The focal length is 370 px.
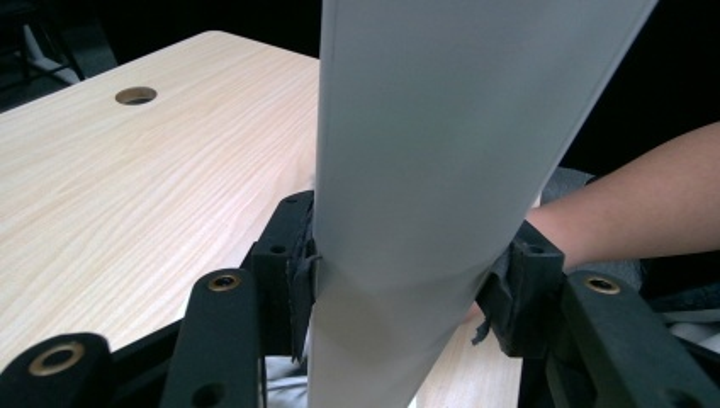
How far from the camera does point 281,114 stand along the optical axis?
1.576 ft

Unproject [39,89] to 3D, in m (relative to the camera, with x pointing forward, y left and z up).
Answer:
(1.489, 1.305, 0.468)

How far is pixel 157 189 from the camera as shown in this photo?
361 mm

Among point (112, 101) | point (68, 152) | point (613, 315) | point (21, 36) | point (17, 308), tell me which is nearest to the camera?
point (613, 315)

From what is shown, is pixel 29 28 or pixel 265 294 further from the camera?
pixel 29 28

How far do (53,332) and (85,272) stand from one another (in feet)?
0.162

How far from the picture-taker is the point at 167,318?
0.880 ft

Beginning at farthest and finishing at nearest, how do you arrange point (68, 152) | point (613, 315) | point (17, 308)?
point (68, 152) > point (17, 308) > point (613, 315)

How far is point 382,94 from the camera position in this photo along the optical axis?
60 millimetres

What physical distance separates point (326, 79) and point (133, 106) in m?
0.498

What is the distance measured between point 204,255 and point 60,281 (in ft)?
0.342

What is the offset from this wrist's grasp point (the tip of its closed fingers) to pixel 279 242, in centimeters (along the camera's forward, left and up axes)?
(-3.4, 2.7, -0.1)

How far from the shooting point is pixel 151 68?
535mm

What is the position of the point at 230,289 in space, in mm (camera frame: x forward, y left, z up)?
(69, 24, -16)

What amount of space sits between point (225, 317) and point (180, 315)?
24.5 cm

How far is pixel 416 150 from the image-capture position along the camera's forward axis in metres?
0.065

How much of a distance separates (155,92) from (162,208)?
22.8 centimetres

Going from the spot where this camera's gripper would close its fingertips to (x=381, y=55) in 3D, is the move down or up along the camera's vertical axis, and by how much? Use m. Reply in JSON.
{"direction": "up", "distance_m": 0.030}

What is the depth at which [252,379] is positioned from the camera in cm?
4.9

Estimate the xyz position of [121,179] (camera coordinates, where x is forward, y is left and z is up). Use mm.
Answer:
(366, 239, 25)

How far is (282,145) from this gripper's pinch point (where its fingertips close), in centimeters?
34.4

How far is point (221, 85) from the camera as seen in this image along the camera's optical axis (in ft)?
1.698

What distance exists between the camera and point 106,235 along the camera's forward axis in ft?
1.035

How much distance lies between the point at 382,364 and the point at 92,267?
28.2 cm

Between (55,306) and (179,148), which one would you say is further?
(179,148)

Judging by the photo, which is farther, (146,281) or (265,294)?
(146,281)

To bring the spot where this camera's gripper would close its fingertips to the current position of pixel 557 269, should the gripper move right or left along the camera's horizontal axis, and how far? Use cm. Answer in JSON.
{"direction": "right", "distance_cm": 3.2}
